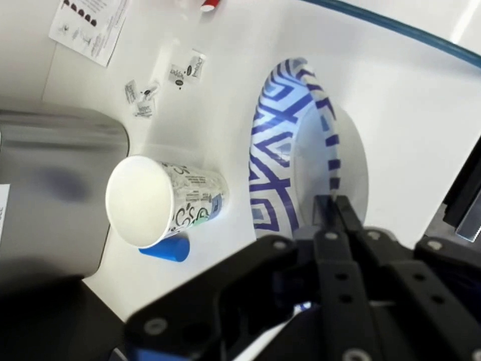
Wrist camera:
From end to end, how long is the cup at pixel (143, 201)? Round it.
11 cm
What width must the gripper clear to close on the cup at pixel (143, 201)? Round it.
8 cm
